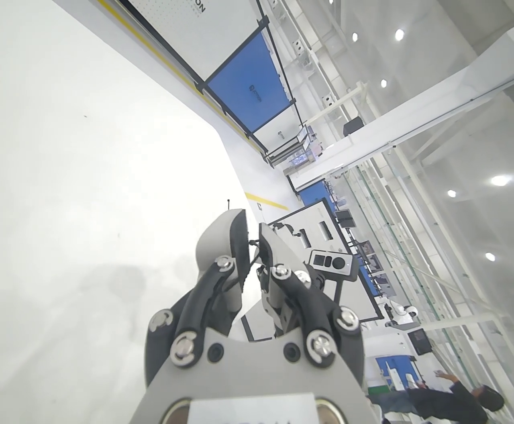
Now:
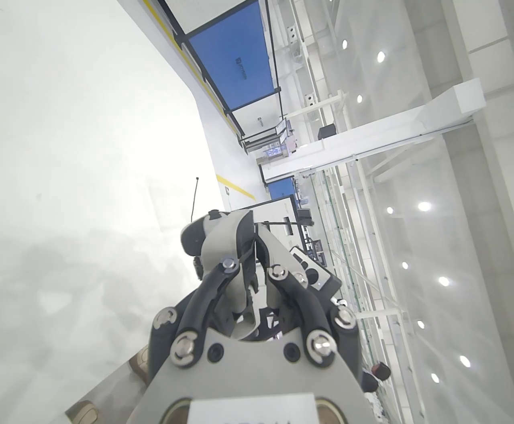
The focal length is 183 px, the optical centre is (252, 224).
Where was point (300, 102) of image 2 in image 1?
[319, 106]
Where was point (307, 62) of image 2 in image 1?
[318, 66]
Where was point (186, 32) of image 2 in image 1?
[205, 79]
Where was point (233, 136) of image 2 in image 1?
[257, 154]
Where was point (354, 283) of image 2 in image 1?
[423, 286]
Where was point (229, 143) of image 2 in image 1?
[255, 161]
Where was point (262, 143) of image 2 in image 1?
[286, 154]
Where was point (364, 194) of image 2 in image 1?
[412, 181]
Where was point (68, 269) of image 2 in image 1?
[133, 289]
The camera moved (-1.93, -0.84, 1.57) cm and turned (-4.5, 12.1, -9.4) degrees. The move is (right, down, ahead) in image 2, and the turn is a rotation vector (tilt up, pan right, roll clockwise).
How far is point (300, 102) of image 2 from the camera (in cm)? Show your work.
In image 1: (319, 106)
Lens distortion: small
With the camera's turn undone = (319, 106) rotated by (4.5, -12.1, 9.4) degrees = (299, 103)
Parallax in x = 299 - 300 = -1 px, too small to triangulate
Estimated depth ≈ 404.8 cm
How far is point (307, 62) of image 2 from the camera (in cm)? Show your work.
In image 1: (318, 66)
Lens distortion: small
With the camera's turn undone = (318, 66) rotated by (4.5, -12.1, 9.4) degrees = (306, 61)
Parallax in x = 306 - 307 = -1 px, too small to triangulate
Estimated depth ≈ 382.6 cm
